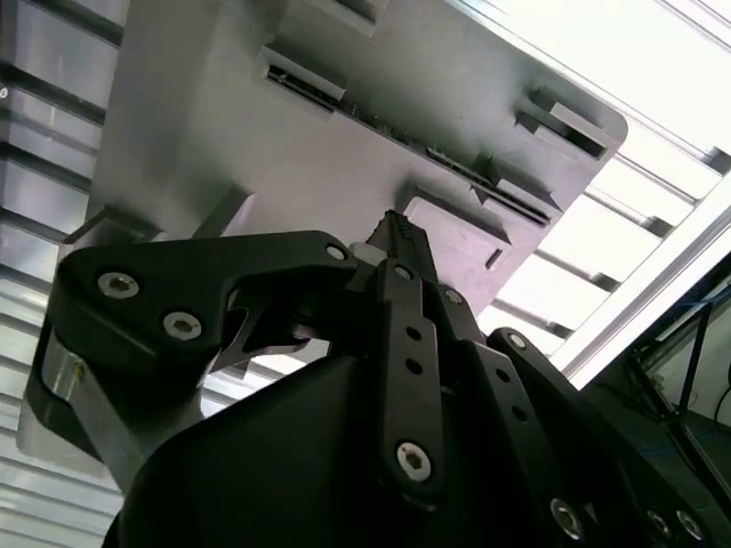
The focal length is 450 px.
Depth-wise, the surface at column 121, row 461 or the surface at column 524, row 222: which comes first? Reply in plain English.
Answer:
Checking the surface at column 121, row 461 against the surface at column 524, row 222, the one with less depth is the surface at column 121, row 461.
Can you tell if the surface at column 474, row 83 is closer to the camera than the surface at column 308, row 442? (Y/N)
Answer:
N.
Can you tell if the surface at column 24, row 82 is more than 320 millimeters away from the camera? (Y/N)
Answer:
N.
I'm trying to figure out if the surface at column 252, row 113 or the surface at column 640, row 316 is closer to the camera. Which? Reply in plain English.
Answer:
Between the surface at column 252, row 113 and the surface at column 640, row 316, the lens is nearest to the surface at column 252, row 113.
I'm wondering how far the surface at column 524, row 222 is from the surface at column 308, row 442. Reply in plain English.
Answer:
The Euclidean distance from the surface at column 308, row 442 to the surface at column 524, row 222 measures 163 millimeters.
